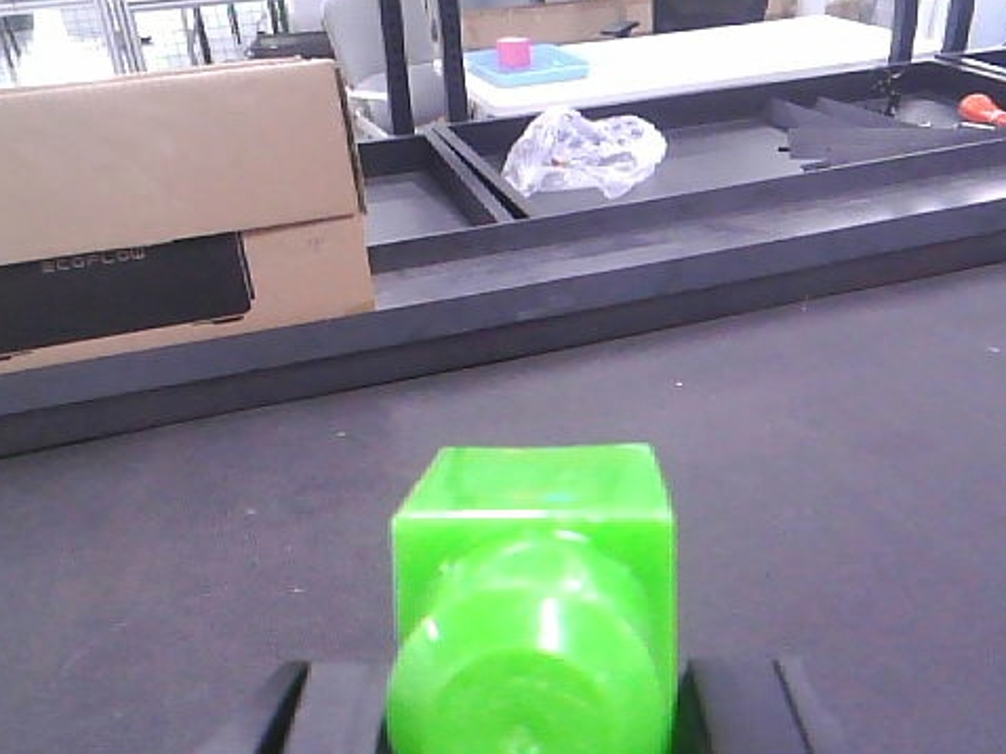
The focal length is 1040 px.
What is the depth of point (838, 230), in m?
1.090
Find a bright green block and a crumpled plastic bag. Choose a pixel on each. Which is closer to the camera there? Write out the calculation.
Bright green block: at (531, 525), depth ≈ 10.8 cm
Crumpled plastic bag: at (588, 150), depth ≈ 184.3 cm
Depths: 10.8 < 184.3
Answer: bright green block
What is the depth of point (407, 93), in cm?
197.3
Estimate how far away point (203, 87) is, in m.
0.846
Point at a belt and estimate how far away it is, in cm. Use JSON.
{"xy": [969, 460], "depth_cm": 82.9}
